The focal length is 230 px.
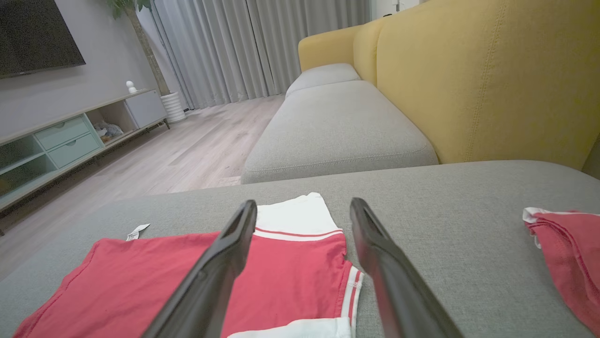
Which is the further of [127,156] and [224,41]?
[224,41]

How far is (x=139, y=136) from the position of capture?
2.83 metres

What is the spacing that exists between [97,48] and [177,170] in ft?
6.34

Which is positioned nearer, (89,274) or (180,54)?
(89,274)

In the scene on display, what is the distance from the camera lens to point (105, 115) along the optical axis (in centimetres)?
234.3

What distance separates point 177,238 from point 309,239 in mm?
205

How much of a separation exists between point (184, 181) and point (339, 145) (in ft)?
3.92

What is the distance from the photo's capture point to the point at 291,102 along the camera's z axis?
3.984 feet

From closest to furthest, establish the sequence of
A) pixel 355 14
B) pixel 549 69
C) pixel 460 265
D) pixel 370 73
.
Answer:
1. pixel 460 265
2. pixel 549 69
3. pixel 370 73
4. pixel 355 14

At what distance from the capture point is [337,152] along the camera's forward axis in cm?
63.1

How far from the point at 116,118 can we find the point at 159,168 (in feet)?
3.77

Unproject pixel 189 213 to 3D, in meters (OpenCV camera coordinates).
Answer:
(-0.212, 0.049, 0.439)

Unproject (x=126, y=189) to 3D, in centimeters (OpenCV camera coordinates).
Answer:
(-118.9, 0.8, 155.7)

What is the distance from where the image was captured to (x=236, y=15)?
3.10 m

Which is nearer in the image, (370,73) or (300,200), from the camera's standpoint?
(300,200)

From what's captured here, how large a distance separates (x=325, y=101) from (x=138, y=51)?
3104 mm

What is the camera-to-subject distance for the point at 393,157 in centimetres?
59.8

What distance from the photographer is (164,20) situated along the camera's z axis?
3.17 meters

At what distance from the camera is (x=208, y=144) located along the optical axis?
205.8 cm

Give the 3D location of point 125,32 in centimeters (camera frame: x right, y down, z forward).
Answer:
(-210.0, -187.1, 267.6)

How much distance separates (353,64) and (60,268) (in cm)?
279.4

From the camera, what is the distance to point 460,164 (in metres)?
0.45

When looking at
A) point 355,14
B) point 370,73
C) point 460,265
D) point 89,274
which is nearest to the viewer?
point 460,265
